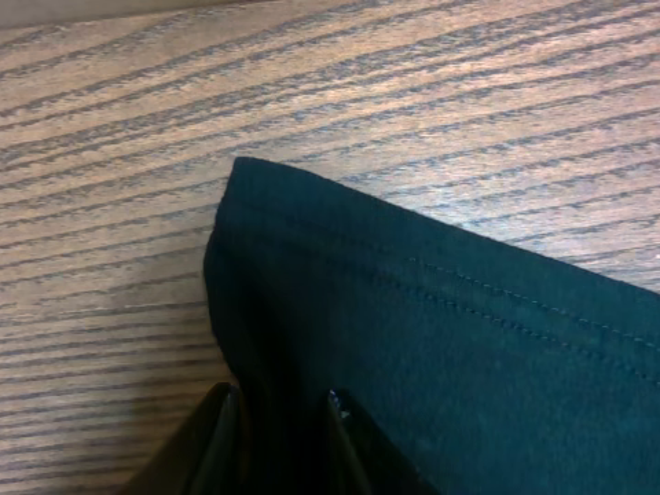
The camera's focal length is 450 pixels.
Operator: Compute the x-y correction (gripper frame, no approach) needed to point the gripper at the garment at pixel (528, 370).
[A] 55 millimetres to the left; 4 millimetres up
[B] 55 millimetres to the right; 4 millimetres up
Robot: [B] 55 millimetres to the right; 4 millimetres up
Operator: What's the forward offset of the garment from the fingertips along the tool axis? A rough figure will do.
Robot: 6 millimetres
